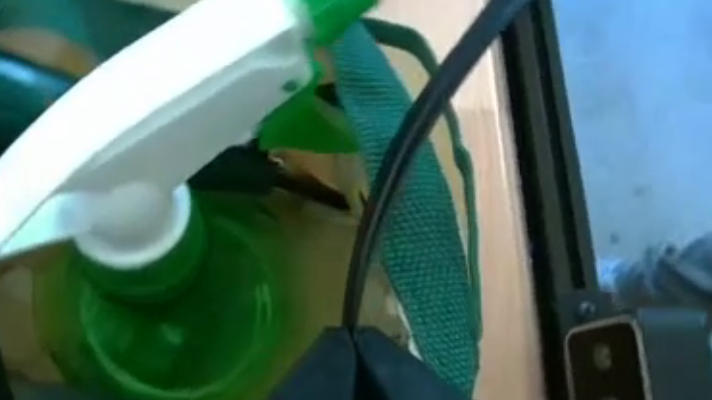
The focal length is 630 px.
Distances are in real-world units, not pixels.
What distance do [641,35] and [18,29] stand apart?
4.567ft

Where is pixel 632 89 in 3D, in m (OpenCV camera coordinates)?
(0.534, -0.213, 1.296)

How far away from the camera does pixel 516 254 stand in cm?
27.5

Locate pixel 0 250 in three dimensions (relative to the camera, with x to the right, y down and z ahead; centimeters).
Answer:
(-6.3, 0.9, 10.4)

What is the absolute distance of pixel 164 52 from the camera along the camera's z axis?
0.102 meters

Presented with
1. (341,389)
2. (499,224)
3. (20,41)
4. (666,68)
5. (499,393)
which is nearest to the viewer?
(341,389)

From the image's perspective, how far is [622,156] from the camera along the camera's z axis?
1237mm

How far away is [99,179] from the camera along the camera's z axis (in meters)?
0.108

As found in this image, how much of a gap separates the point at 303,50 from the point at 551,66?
224 millimetres

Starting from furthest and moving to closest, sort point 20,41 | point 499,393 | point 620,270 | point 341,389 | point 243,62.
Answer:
point 620,270
point 499,393
point 20,41
point 243,62
point 341,389

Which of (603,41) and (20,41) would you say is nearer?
(20,41)

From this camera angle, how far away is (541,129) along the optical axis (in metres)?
0.295

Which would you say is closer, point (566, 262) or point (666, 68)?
point (566, 262)

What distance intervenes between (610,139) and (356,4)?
4.058 feet

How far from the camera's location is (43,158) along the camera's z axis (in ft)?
0.335

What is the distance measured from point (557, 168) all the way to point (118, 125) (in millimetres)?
227

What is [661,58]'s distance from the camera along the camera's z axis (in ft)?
4.371

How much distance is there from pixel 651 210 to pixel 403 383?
1244mm

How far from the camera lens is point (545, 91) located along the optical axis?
12.03 inches

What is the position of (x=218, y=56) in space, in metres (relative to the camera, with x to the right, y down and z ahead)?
(-0.023, -0.023, 0.102)

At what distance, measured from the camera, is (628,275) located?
108.7cm

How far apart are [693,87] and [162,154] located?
1.407 metres
